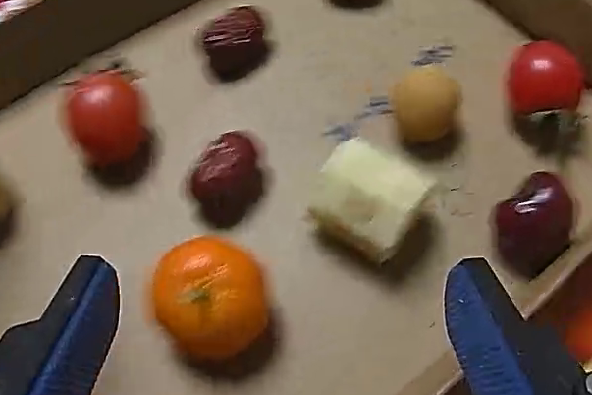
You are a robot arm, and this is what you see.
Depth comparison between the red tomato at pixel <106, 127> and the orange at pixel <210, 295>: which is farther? red tomato
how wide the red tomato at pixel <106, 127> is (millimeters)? 28
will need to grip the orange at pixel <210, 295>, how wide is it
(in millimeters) 32
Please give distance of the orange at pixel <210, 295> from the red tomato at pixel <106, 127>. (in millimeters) 78
